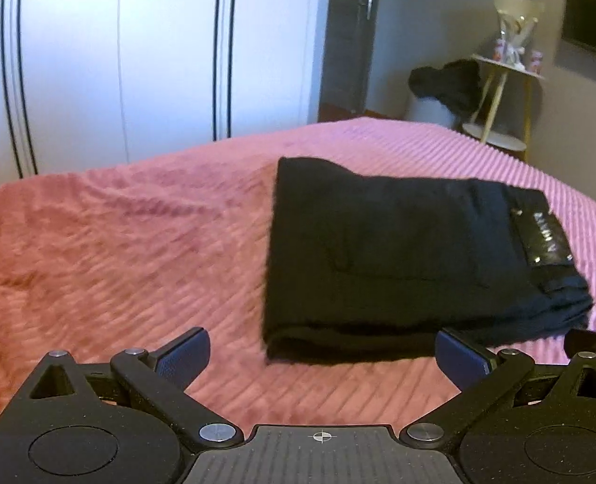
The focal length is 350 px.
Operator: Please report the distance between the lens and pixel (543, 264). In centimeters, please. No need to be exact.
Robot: About 30 centimeters.
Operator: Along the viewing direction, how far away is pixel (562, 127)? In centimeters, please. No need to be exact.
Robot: About 144 centimeters.
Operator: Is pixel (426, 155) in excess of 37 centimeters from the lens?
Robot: Yep.
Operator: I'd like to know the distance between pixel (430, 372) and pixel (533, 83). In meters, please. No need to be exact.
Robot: About 2.00 meters.
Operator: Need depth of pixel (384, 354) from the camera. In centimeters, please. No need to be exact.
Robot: About 25 centimeters.
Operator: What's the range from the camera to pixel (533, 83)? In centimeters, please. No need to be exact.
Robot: About 150 centimeters.
